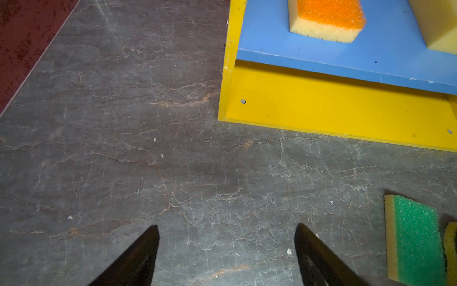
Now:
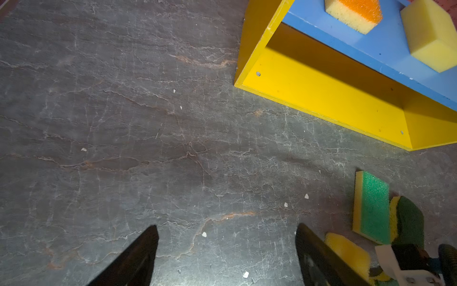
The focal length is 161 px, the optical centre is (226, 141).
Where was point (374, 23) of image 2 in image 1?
[357, 30]
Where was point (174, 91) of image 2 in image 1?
[155, 139]
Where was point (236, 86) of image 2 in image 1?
[220, 119]
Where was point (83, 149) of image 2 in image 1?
[69, 216]
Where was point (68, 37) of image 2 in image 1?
[58, 110]
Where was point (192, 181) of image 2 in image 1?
[176, 236]
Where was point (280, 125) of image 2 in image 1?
[275, 153]
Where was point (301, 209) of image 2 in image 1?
hidden
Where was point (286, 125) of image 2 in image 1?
[282, 152]
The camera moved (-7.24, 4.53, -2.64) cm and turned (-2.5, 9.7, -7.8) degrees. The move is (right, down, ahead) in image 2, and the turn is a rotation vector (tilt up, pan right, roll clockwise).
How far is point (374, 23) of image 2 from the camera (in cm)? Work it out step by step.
In image 1: (357, 30)
Lens distortion: small, but non-square pixels can throw off triangulation
Depth by eye ≈ 20.5 cm
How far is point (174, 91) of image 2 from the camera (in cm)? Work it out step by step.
In image 1: (155, 139)
Lens distortion: small
Corrected for the turn = (155, 139) rotated by (2.5, -9.7, 7.8) degrees = (121, 119)
Parallax in x = 121 - 174 = -53 px
Pixels from centre = 121 - 226 = -105 px
Depth = (focal length * move right - pixels from centre * move ahead) / parallax = (161 * (-7.24) - (-105) * (-2.64)) / (-53) = (-1165.64 - 277.2) / (-53) = -1442.84 / (-53) = 27.2 cm
